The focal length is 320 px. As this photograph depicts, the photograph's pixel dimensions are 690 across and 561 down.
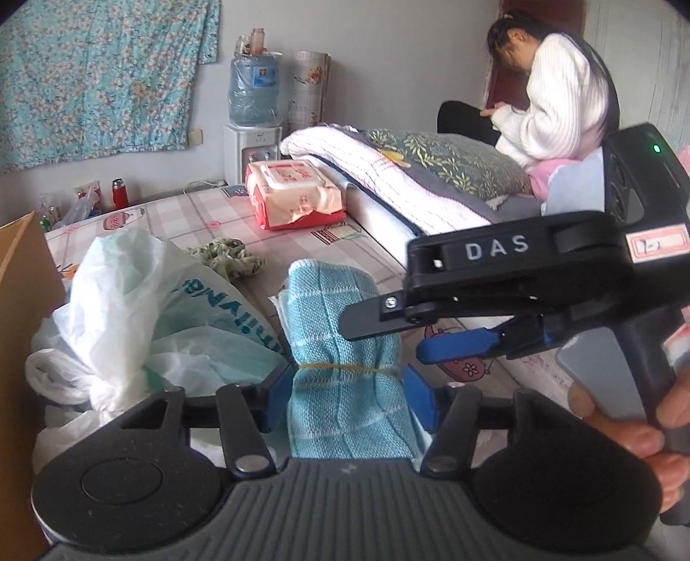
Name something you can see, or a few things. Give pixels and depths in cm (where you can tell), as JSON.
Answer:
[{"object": "white plastic bag", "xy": [130, 311], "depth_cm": 15.3}, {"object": "floral cloth", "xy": [95, 78]}, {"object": "green scrunchie", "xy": [227, 259], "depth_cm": 31.4}, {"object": "water dispenser", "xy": [252, 130]}, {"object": "rolled blue towel", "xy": [341, 345], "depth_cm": 18.2}, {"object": "folded quilt", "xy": [388, 173], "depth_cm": 44.0}]

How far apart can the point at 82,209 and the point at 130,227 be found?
4.272 ft

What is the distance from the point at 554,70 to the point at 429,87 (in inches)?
73.79

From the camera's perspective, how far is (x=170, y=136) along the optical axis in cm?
141.1

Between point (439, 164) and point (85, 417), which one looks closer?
point (85, 417)

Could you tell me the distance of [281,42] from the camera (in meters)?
1.379

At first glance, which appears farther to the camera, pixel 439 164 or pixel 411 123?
pixel 411 123

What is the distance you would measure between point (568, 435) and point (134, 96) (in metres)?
1.918

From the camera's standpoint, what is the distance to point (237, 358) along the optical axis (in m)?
0.174

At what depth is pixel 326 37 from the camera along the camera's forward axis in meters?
1.474

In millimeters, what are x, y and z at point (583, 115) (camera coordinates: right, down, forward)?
(535, -418, 516)

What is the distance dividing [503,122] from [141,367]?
884 millimetres

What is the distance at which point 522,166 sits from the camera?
27.13 inches

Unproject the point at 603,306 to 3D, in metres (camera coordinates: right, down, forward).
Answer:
(0.109, 0.004, 0.109)

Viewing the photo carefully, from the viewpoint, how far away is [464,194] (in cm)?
40.8

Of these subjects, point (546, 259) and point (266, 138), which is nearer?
point (546, 259)

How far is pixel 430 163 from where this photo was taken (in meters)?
0.478

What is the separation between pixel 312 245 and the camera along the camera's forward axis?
1.348ft
